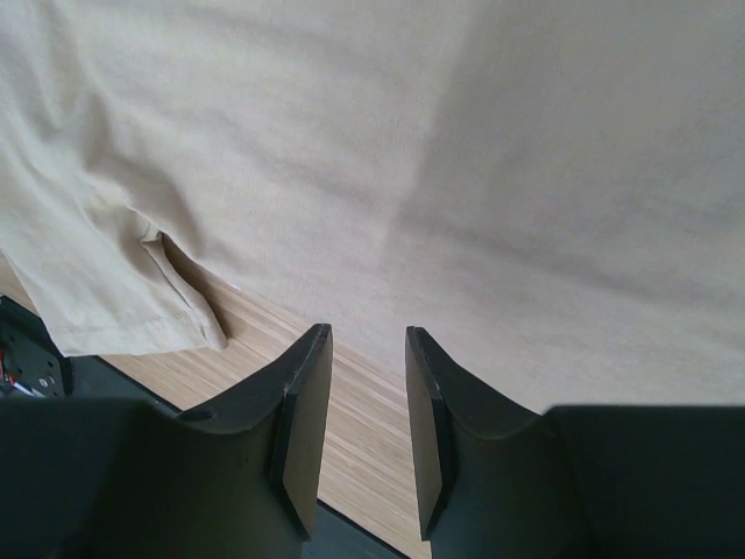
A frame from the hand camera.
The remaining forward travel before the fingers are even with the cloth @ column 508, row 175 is 4.3 cm.
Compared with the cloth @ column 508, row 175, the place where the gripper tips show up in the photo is lower.
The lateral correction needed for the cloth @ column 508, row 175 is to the right.
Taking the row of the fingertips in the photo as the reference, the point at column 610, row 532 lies below it.
